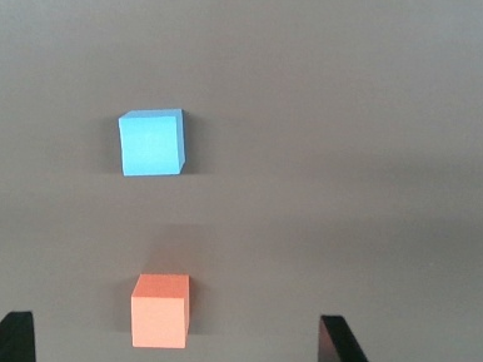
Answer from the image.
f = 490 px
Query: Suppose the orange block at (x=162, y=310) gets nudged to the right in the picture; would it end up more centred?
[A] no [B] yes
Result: B
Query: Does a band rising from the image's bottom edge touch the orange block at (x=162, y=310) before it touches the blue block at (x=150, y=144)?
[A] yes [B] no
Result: A
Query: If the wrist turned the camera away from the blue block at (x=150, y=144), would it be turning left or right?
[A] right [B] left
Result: A
